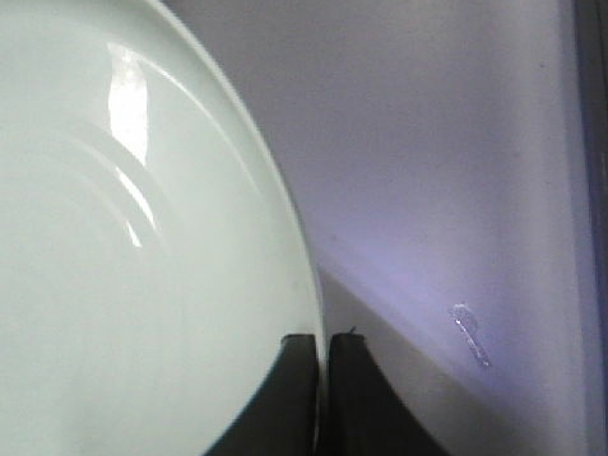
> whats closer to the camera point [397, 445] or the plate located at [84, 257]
point [397, 445]
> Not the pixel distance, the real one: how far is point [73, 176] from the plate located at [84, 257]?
1.9 centimetres
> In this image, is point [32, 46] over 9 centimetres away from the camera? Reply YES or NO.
YES
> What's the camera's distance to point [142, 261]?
14.4 centimetres
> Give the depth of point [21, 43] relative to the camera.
15.0 centimetres
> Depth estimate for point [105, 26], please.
14.1 centimetres
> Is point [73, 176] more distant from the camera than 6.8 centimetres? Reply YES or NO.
YES
